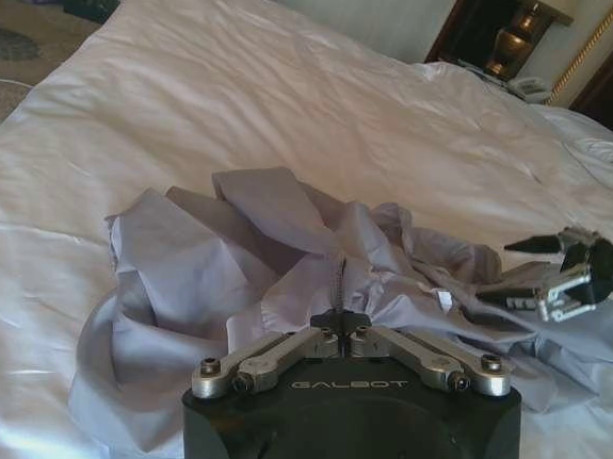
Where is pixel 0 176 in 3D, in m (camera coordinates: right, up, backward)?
(-0.278, 0.049, -0.384)

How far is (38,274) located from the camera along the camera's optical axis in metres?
0.316

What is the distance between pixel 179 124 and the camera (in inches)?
23.11

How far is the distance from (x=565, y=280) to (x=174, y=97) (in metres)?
0.568

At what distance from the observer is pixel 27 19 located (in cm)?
215.5

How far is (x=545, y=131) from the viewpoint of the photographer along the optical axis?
1431 mm

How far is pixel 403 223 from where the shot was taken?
51.2 centimetres

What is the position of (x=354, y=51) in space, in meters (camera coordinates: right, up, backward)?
(0.172, 0.636, -1.488)

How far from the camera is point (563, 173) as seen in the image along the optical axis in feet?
3.449

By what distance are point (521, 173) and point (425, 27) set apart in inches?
121.81

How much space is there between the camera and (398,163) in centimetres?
80.0

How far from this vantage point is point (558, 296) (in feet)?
1.283

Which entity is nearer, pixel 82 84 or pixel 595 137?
pixel 82 84

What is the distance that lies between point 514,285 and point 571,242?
8.6 centimetres

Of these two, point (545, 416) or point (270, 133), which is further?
point (270, 133)

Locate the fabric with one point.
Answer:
(239, 274)

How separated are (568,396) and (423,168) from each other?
500 mm

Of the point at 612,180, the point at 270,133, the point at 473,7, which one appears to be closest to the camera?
the point at 270,133
